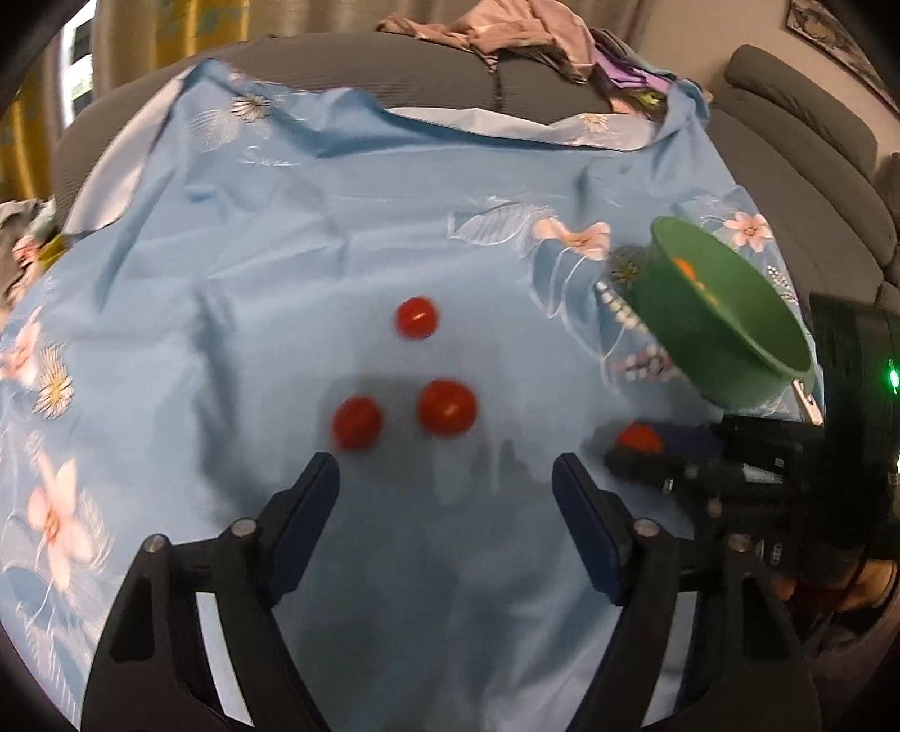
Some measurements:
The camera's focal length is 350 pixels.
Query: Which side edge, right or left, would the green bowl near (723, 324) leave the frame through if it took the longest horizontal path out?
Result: left
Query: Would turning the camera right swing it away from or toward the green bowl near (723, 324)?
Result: toward
